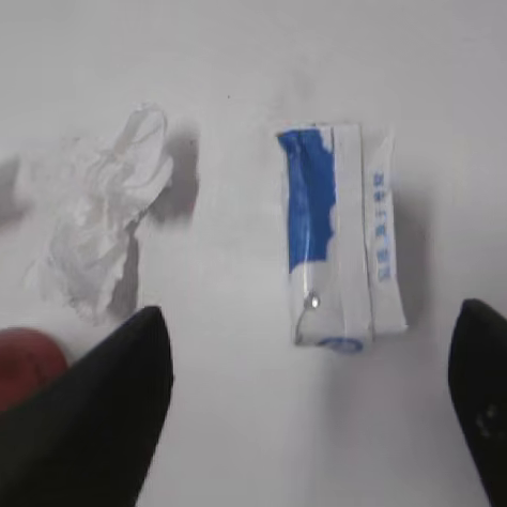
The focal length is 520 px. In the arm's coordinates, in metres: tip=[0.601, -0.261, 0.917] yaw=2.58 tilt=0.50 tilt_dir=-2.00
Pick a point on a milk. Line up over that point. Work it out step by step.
Milk: at (339, 246)
Spot straight below the gripper: (318, 333)
Error right in the picture: about 0.006 m
Error up in the picture: about 0.025 m
Picture right, in the arm's axes = (cos(yaw), sin(yaw)) = (cos(2.58), sin(2.58)) = (-0.846, 0.533)
Picture up, in the arm's axes = (-sin(yaw), cos(yaw)) = (-0.533, -0.846)
Move = error right * picture right + error up * picture up = 0.006 * (-0.846, 0.533) + 0.025 * (-0.533, -0.846) = (-0.018, -0.018) m
Target = tip + move = (0.601, -0.261) + (-0.018, -0.018) = (0.583, -0.279) m
Distance to move = sqrt((-0.018)^2 + (-0.018)^2) = 0.025 m
Lined up before the move (within 0.02 m)? 0.025 >= 0.02, so no
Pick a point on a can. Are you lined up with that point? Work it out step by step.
Can: at (5, 369)
Spot straight below the gripper: (318, 333)
Error right in the picture: about -0.126 m
Error up in the picture: about -0.019 m
Picture right, in the arm's axes = (cos(yaw), sin(yaw)) = (cos(2.58), sin(2.58)) = (-0.846, 0.533)
Picture up, in the arm's axes = (-sin(yaw), cos(yaw)) = (-0.533, -0.846)
Move = error right * picture right + error up * picture up = -0.126 * (-0.846, 0.533) + (-0.019) * (-0.533, -0.846) = (0.117, -0.051) m
Target = tip + move = (0.601, -0.261) + (0.117, -0.051) = (0.718, -0.312) m
Distance to move = sqrt(0.117^2 + (-0.051)^2) = 0.128 m
Lined up (within 0.02 m)? 0.128 >= 0.02, so no
